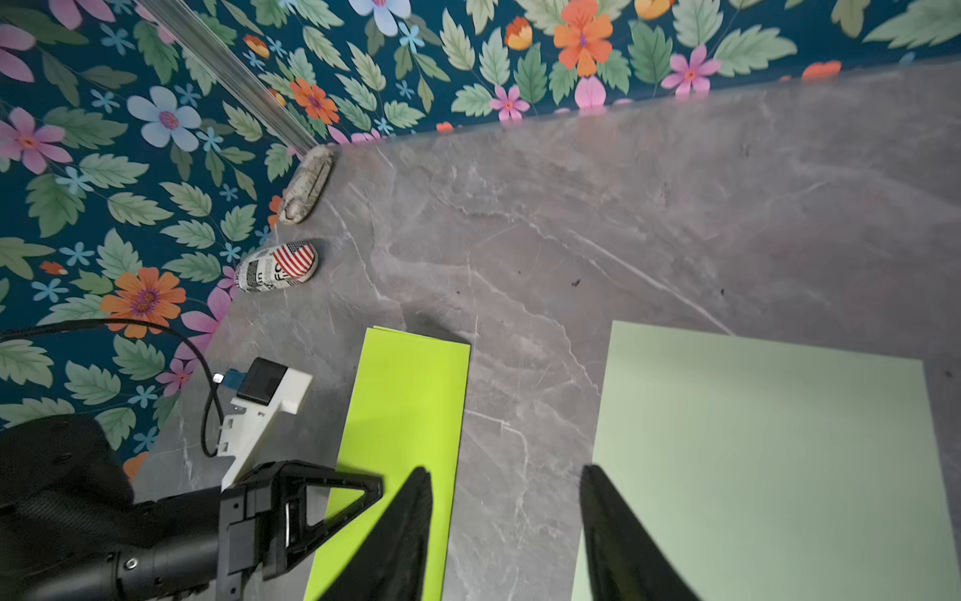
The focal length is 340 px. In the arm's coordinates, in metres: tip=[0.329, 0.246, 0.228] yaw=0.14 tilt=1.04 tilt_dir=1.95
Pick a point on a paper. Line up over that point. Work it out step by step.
Paper: at (766, 449)
Where the gripper would land: (598, 498)
Offset right in the image ≈ 0.122 m
Offset up in the image ≈ 0.029 m
Image right, in the arm's axes = (cos(yaw), sin(yaw)) = (cos(0.14), sin(0.14)) = (0.990, 0.140)
Image up, in the arm's axes = (-sin(yaw), cos(yaw)) = (-0.140, 0.990)
Move = offset right × image right + offset up × image up = 0.122 × (0.990, 0.140) + 0.029 × (-0.140, 0.990) = (0.117, 0.046) m
Target = tip + move = (0.329, 0.246) + (0.117, 0.046) = (0.446, 0.292) m
Length of the move = √(0.117² + 0.046²) = 0.126 m
Lined up before the move (within 0.02 m)? 0.126 ≥ 0.02, so no
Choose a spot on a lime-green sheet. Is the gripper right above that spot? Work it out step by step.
Lime-green sheet: at (405, 414)
Where the gripper would land: (598, 498)
Offset right in the image ≈ -0.171 m
Offset up in the image ≈ 0.067 m
Image right, in the arm's axes = (cos(yaw), sin(yaw)) = (cos(0.14), sin(0.14)) = (0.990, 0.140)
Image up, in the arm's axes = (-sin(yaw), cos(yaw)) = (-0.140, 0.990)
Move = offset right × image right + offset up × image up = -0.171 × (0.990, 0.140) + 0.067 × (-0.140, 0.990) = (-0.179, 0.042) m
Target = tip + move = (0.329, 0.246) + (-0.179, 0.042) = (0.150, 0.288) m
Length of the move = √((-0.179)² + 0.042²) = 0.184 m
Lined up (within 0.02 m)? 0.184 ≥ 0.02, so no
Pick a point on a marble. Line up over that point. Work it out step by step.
Marble: at (762, 211)
Where the gripper would land: (598, 498)
Offset right in the image ≈ 0.184 m
Offset up in the image ≈ 0.223 m
Image right, in the arm's axes = (cos(yaw), sin(yaw)) = (cos(0.14), sin(0.14)) = (0.990, 0.140)
Image up, in the arm's axes = (-sin(yaw), cos(yaw)) = (-0.140, 0.990)
Move = offset right × image right + offset up × image up = 0.184 × (0.990, 0.140) + 0.223 × (-0.140, 0.990) = (0.151, 0.247) m
Target = tip + move = (0.329, 0.246) + (0.151, 0.247) = (0.480, 0.493) m
Length of the move = √(0.151² + 0.247²) = 0.289 m
Lined up before the move (within 0.02 m)? 0.289 ≥ 0.02, so no
